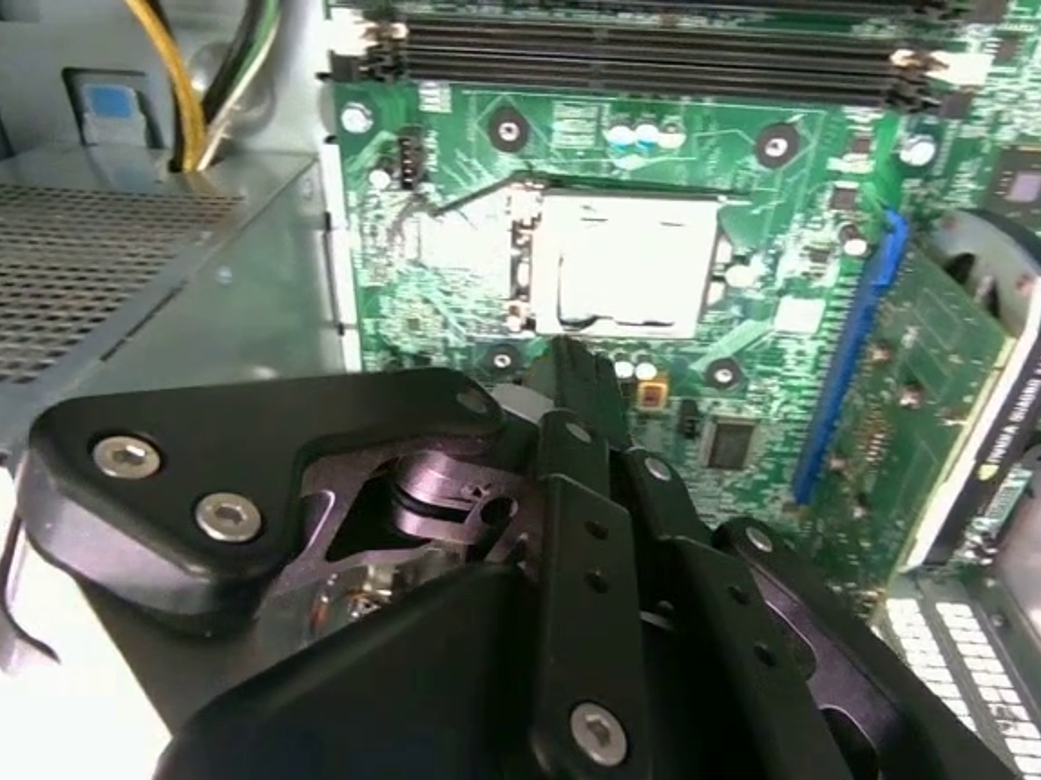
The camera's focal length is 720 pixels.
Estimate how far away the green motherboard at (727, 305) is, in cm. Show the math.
Actual size ~ 18.1 cm
Opposite edges: (355, 305), (983, 305)
Apparent size = 983 - 355 = 628 px
Depth = focal length * actual size / apparent size = 720 * 18.1 / 628 = 20.8 cm
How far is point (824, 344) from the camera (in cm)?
23.7
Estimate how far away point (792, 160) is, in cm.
20.4
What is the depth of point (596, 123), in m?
0.202
